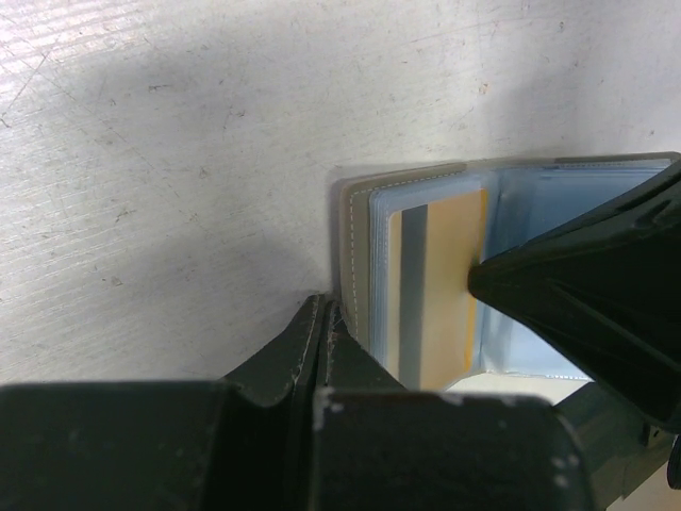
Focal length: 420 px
(1) I'd like to know which is nearer the camera: the spot at (644, 143) or the spot at (89, 476). Use a full sentence.
Solution: In the comparison between the spot at (644, 143) and the spot at (89, 476), the closer to the camera is the spot at (89, 476).
(2) What's the straight distance from the spot at (495, 366) over to the spot at (404, 105)? Give it in mm. Use a full sentence.
Solution: The distance of the spot at (495, 366) from the spot at (404, 105) is about 124 mm.
(3) Where along the depth axis is the spot at (283, 390), counting from the camera? Give it in mm. Use a full sentence.
Solution: The spot at (283, 390) sits 72 mm from the camera.
